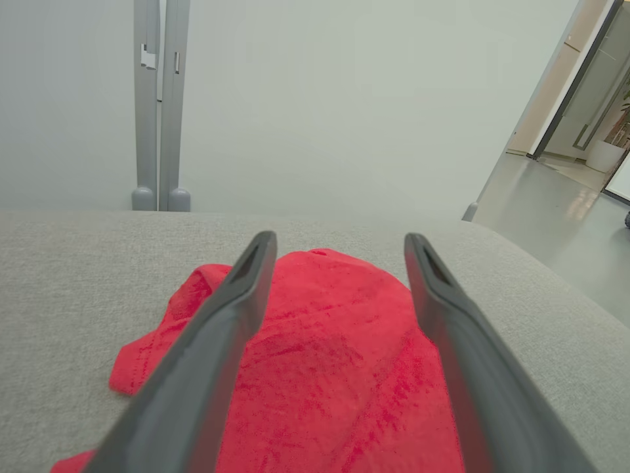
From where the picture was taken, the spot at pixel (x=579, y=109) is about 349.0 centimetres away.
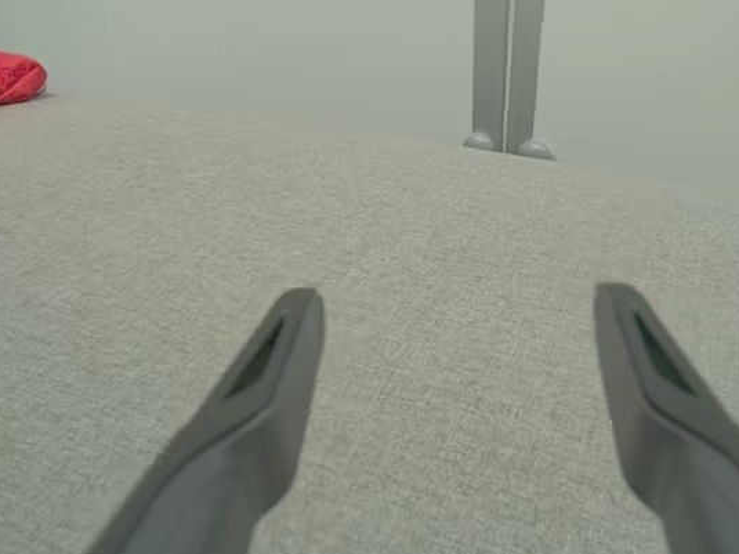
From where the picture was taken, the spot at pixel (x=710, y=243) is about 33.8 centimetres away.
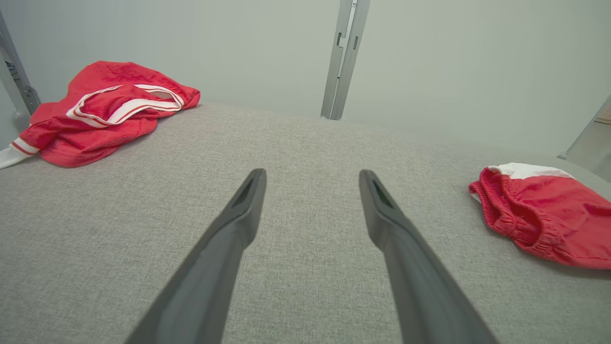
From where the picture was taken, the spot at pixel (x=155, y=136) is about 33.2 centimetres away.
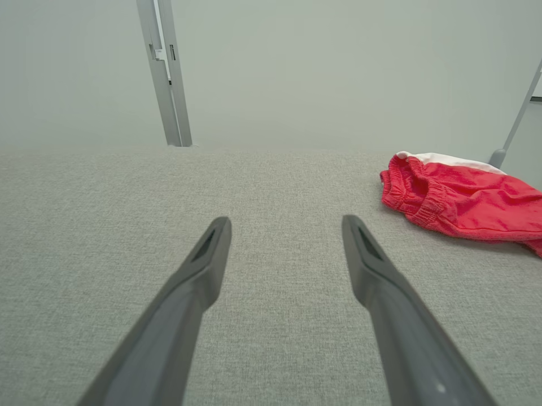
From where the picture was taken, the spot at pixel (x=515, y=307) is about 21.7 centimetres away.
